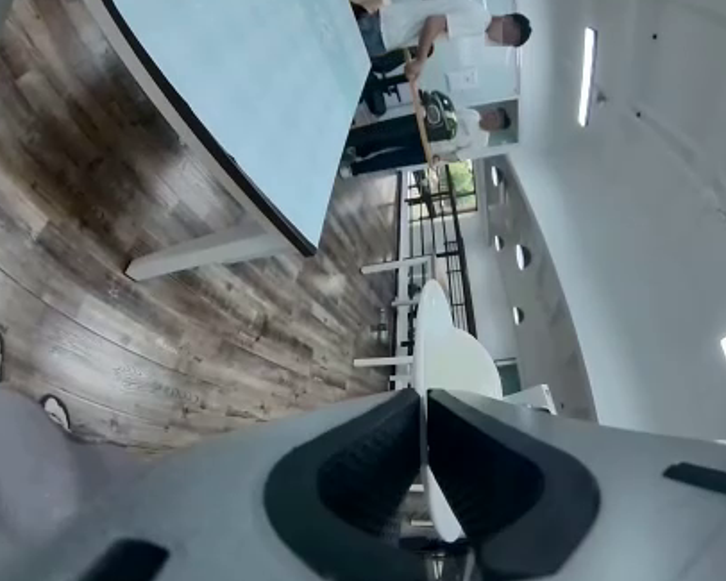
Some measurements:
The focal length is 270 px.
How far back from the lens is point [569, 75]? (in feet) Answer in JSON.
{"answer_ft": 7.8}

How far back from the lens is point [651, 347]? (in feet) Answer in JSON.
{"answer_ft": 6.5}

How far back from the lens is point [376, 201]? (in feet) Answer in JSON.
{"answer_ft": 10.6}

